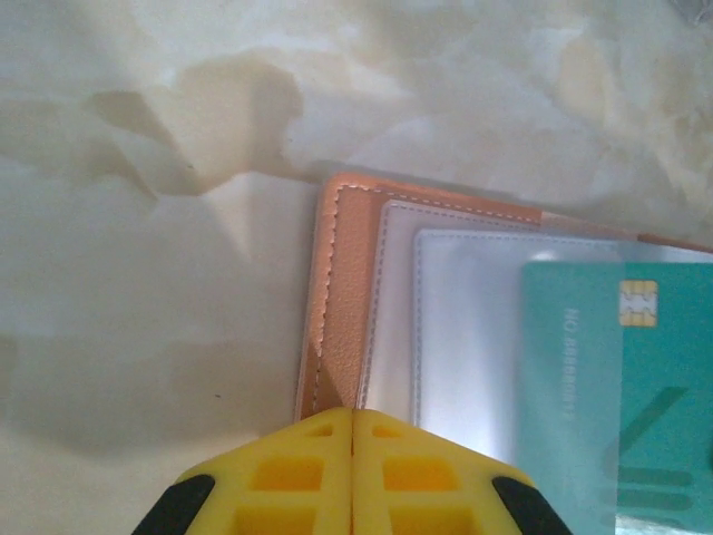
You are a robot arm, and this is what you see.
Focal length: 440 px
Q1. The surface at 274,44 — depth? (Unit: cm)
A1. Estimated at 9.2 cm.

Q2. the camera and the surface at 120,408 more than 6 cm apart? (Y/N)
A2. Y

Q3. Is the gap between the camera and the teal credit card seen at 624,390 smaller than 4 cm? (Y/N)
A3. N

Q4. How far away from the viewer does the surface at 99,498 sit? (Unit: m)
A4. It's roughly 0.079 m from the lens.

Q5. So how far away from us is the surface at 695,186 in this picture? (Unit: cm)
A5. Somewhere near 15.0 cm.

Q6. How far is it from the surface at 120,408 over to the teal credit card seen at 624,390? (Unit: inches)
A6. It comes to 4.2 in.

